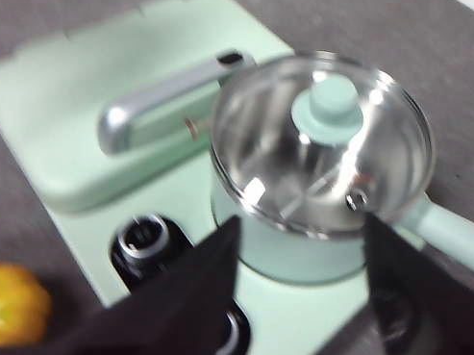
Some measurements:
Prompt: How distant is the steamer at [284, 251] from the gripper fingertips? Use a full sentence.
Response: Right now, the steamer at [284, 251] is 17.0 cm from the gripper tips.

Prompt: Looking through the wrist camera, do I go up or down to face the pumpkin at [12, 303] head-on? Use a full sentence.
Response: The gripper, to aim squarely at the pumpkin at [12, 303], must move in the image down.

Prompt: how far ahead of the gripper tips is the pumpkin at [12, 303] along its axis
Use a full sentence.
Response: The remaining forward travel before the fingers are even with the pumpkin at [12, 303] is 12.6 cm.

Prompt: The pumpkin at [12, 303], left of the hand or right of it? Use a full sentence.
Response: To reach the pumpkin at [12, 303], the hand has to go left.

